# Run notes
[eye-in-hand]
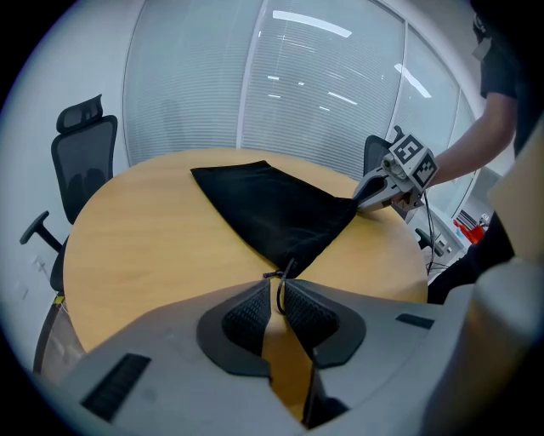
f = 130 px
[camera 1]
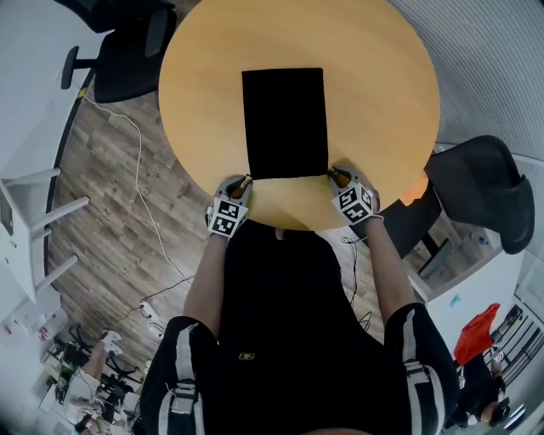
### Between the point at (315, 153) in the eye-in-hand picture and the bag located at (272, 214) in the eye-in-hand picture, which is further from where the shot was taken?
The point at (315, 153) in the eye-in-hand picture

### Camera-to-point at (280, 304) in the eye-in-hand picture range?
About 10.6 cm

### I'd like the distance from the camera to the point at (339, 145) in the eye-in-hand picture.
About 78.9 cm

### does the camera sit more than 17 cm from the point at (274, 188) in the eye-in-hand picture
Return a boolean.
True

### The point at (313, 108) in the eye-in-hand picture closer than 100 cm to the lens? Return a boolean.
True

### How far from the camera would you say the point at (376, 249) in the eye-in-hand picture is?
About 16.8 cm

